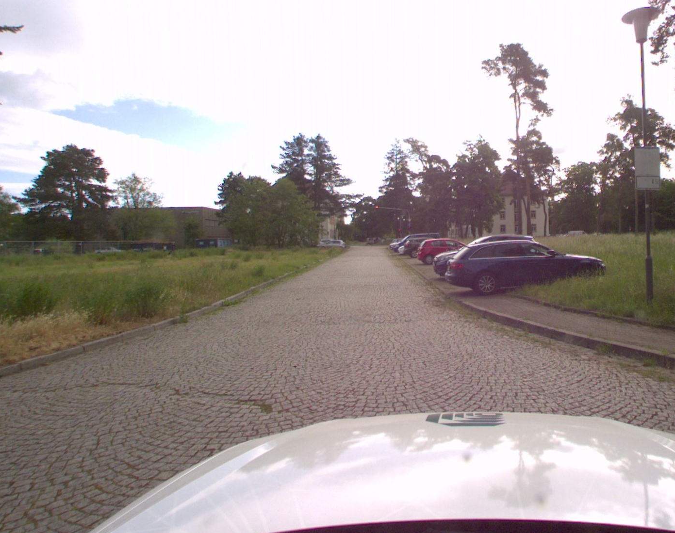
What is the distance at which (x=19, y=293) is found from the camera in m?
12.0

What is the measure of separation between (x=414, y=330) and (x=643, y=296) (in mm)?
4205

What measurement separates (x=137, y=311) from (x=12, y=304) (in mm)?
2537

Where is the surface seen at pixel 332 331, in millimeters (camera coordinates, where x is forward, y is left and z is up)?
(8534, -6, -1106)

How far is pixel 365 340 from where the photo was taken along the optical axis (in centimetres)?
748

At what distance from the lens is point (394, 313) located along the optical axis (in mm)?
10234

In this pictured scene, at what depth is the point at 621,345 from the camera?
226 inches

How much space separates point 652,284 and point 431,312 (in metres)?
4.52

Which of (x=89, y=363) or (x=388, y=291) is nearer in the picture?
(x=89, y=363)

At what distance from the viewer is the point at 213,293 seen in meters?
15.0

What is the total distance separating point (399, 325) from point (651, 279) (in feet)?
14.9

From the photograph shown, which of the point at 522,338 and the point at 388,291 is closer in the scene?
the point at 522,338

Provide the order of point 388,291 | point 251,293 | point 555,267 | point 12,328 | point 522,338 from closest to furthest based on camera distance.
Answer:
point 522,338, point 12,328, point 555,267, point 388,291, point 251,293

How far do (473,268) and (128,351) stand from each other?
7.85 metres

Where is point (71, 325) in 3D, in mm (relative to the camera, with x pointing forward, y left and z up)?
(9602, 4329, -949)

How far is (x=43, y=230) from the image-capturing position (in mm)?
88175

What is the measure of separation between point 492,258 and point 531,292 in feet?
6.09

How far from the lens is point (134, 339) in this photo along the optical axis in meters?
9.86

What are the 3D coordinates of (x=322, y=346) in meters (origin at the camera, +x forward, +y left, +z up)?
(7.39, 0.12, -1.16)

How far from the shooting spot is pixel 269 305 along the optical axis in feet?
43.2

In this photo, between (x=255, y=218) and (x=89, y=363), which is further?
(x=255, y=218)

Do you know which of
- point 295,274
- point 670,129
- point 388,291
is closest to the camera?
point 388,291

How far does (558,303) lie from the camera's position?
9.12 m
